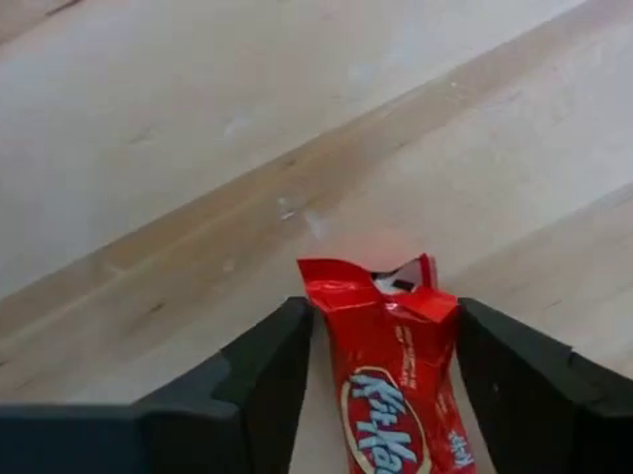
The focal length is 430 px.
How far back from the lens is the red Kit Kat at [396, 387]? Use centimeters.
That's 9.9 centimeters.
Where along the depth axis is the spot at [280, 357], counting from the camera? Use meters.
Around 0.076 meters.
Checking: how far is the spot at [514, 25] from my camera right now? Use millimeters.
Maybe 93 millimeters.
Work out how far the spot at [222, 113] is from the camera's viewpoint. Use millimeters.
The depth is 95 millimeters.
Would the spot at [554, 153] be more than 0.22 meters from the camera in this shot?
No
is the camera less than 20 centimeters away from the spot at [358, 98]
Yes
